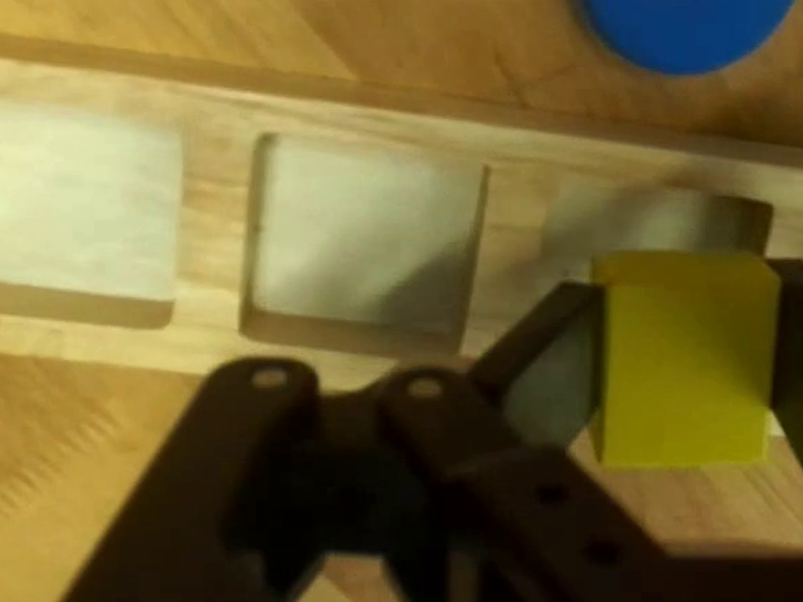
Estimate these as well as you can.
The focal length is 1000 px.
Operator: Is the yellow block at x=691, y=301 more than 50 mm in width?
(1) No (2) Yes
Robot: 1
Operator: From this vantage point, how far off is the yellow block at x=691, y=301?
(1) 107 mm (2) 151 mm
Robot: 2
